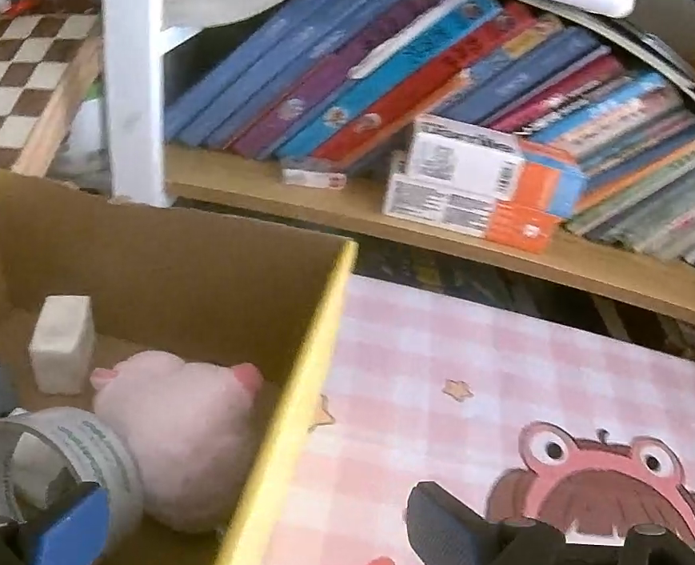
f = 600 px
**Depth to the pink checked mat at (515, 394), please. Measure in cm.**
approx. 41.6 cm

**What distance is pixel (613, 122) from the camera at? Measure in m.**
approx. 0.480 m

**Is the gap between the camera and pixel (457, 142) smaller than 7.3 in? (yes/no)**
no

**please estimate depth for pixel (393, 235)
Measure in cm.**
approx. 49.5 cm

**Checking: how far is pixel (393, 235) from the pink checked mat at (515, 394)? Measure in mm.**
approx. 164 mm

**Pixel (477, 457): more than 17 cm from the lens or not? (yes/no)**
yes

